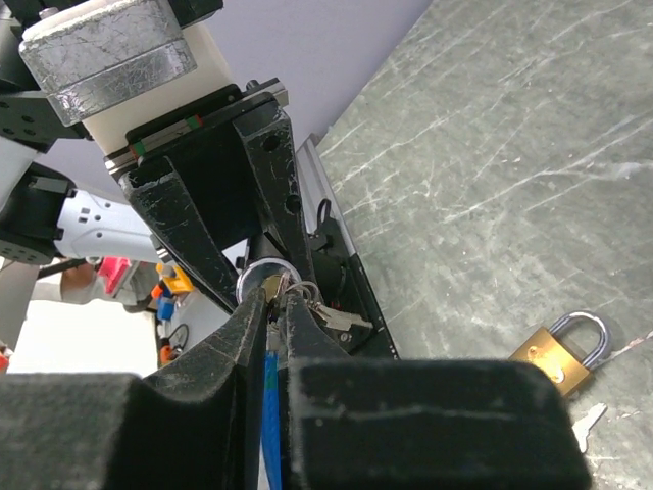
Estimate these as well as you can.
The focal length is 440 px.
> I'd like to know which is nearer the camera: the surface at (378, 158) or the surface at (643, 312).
The surface at (643, 312).
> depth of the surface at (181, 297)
39.3 inches.
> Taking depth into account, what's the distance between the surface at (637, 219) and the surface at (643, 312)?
2.8 inches.
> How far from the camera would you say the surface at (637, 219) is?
13.6 inches.
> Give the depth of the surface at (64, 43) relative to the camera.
4.3 inches.
